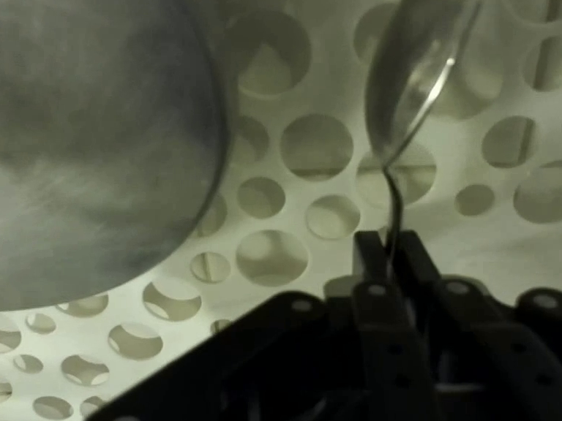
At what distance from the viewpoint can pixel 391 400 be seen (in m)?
0.083

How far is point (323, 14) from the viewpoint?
5.51 inches

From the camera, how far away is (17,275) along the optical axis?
0.151 meters

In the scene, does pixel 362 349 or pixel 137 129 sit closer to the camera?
pixel 362 349

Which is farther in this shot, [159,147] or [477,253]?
[477,253]

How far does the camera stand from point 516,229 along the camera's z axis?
175mm

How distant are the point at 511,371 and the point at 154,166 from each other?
89 millimetres

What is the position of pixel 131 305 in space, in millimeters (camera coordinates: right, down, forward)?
(-58, 37, 210)

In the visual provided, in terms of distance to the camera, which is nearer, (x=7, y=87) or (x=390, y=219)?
(x=7, y=87)

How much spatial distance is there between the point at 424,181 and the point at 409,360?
8.3 cm

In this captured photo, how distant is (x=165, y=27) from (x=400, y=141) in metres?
0.075

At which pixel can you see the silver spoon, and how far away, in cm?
(426,54), 13.8 cm

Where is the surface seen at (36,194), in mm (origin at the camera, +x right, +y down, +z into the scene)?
(-60, -4, 133)

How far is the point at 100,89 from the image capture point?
0.375ft

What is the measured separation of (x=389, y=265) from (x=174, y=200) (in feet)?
0.194

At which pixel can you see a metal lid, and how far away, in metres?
[40, 153], 0.124 metres

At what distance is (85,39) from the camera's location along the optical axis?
10.6 cm

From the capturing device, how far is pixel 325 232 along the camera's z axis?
0.182m

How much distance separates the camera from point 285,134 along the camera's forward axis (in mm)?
162
